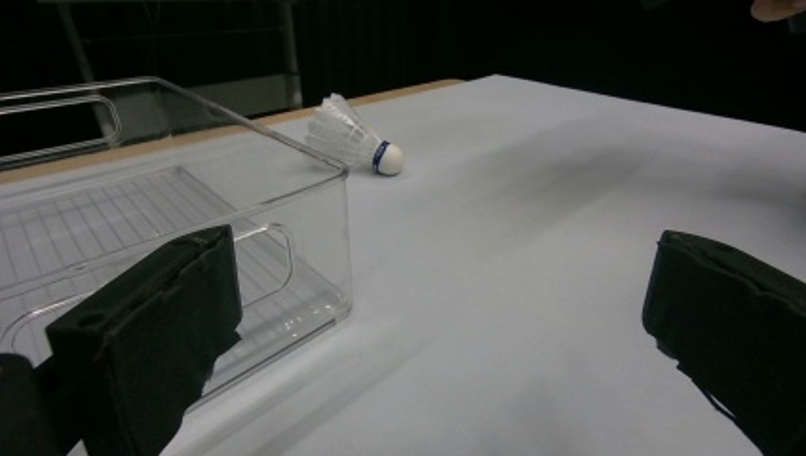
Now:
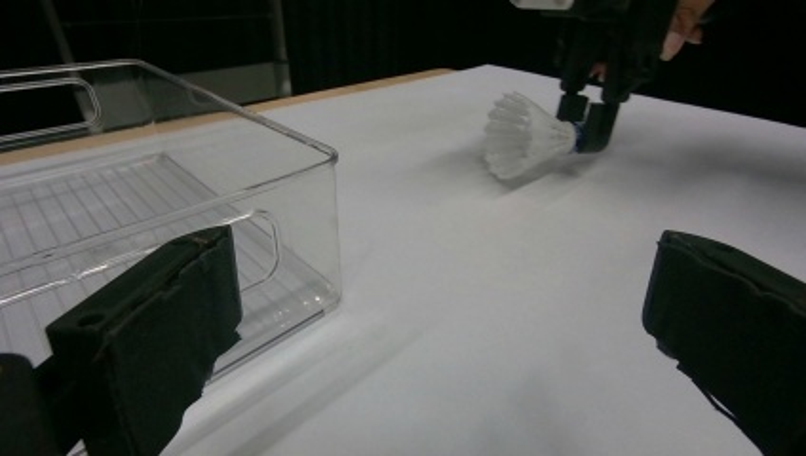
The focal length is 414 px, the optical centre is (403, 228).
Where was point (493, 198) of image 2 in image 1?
[501, 208]
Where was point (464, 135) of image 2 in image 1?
[472, 146]
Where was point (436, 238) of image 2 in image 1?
[444, 248]
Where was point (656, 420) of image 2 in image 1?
[663, 429]
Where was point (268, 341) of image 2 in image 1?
[282, 349]
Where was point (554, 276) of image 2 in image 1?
[561, 286]
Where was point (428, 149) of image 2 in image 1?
[437, 160]
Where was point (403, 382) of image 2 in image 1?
[413, 390]
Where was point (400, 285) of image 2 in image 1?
[409, 295]
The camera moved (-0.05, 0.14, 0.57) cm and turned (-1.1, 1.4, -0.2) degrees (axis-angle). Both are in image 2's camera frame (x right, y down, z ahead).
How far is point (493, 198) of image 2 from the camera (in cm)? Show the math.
In image 1: (501, 208)
Lens distortion: small
Corrected for the turn = (501, 208) rotated by (1.1, -1.4, 0.2) degrees = (491, 200)
Disparity in x = 491 - 493 = -2 px, too small to triangulate
Estimated depth ≈ 31.0 cm
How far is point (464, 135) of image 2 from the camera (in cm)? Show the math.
In image 1: (472, 146)
Lens distortion: small
Corrected for the turn = (472, 146) rotated by (1.1, -1.4, 0.2) degrees = (462, 138)
Disparity in y = 138 - 135 = 3 px, too small to triangulate
Estimated depth ≈ 42.3 cm
